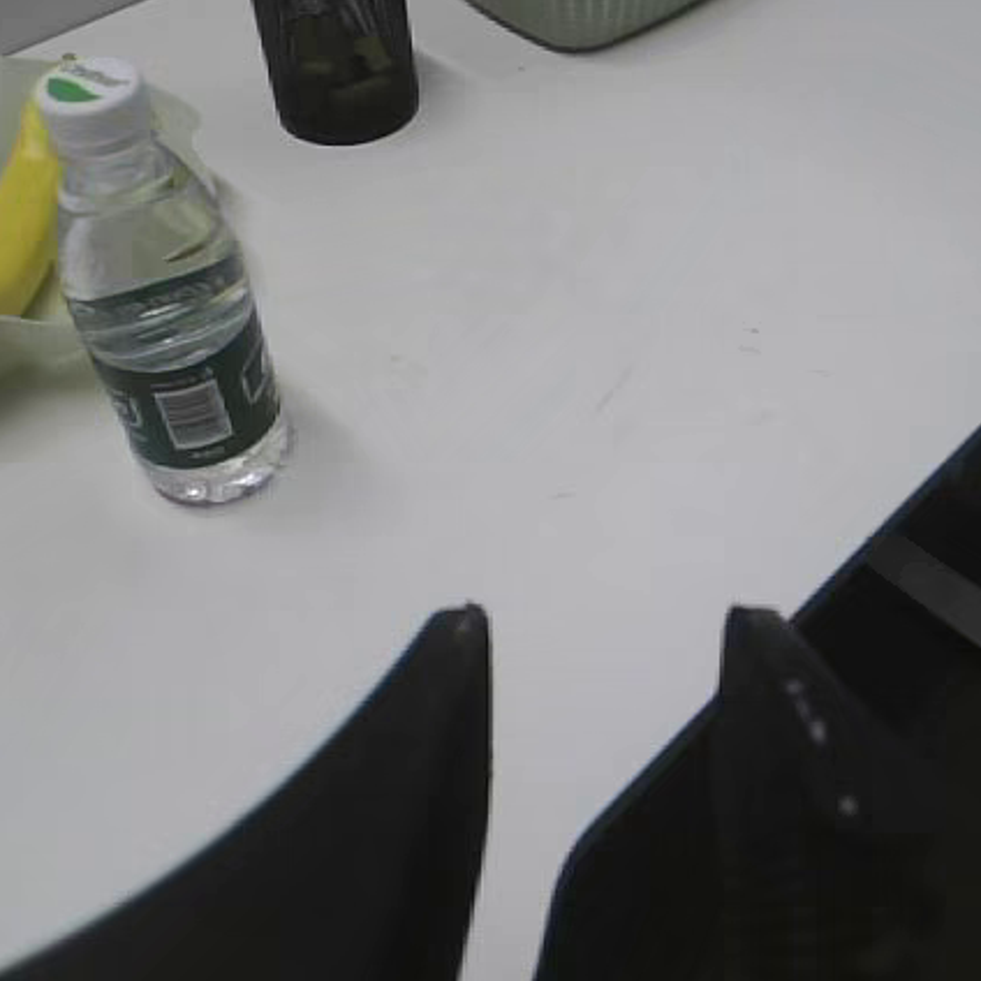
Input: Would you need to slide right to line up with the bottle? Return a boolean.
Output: False
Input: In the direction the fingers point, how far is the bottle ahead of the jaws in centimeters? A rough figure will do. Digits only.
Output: 25
